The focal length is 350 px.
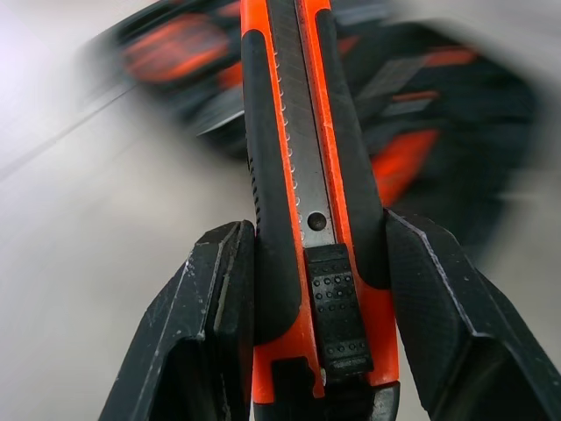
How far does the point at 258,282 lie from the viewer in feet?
0.282

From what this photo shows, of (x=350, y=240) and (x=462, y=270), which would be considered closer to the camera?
(x=462, y=270)

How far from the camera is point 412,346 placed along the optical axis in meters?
0.074

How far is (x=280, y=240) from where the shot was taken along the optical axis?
0.091 m

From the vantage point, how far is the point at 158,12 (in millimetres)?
230

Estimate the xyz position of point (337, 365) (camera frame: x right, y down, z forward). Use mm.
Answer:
(14, 37, 81)

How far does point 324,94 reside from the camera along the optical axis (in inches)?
4.25

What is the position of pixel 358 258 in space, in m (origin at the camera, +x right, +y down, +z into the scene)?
(0.021, 0.013, 0.090)

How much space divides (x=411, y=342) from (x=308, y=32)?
10.0 cm

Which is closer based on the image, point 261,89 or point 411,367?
point 411,367

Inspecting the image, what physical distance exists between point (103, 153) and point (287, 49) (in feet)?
0.475

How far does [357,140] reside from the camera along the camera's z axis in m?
0.104

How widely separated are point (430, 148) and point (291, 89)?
0.151 meters

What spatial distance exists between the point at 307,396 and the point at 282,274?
2.9 cm

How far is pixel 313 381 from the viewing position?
0.082 meters

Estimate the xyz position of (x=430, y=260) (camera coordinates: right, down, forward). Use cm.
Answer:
(3.0, 1.0, 6.7)

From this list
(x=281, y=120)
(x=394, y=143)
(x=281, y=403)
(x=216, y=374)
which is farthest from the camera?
(x=394, y=143)

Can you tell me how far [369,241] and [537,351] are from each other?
1.71 inches

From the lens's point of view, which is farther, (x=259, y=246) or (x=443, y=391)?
(x=259, y=246)

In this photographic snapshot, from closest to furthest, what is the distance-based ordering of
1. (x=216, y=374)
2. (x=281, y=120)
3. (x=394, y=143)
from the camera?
(x=216, y=374), (x=281, y=120), (x=394, y=143)

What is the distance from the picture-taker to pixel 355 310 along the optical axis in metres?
0.084

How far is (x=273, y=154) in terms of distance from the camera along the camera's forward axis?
0.328 ft

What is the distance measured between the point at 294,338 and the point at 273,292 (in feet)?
0.039
